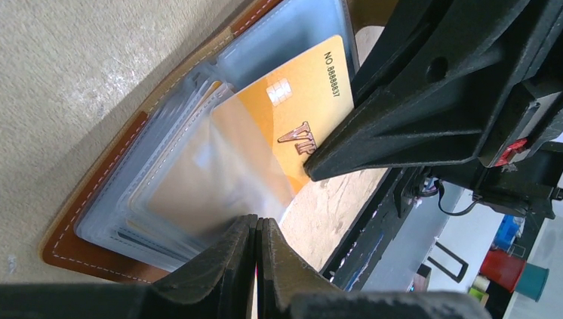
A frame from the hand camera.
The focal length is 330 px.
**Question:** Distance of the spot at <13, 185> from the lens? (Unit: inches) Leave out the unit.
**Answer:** 3.6

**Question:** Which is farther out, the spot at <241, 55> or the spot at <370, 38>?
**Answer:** spot at <370, 38>

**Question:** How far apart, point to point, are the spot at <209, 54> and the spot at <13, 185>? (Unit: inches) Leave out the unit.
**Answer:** 3.0

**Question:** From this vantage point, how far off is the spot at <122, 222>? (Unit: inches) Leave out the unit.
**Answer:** 4.0

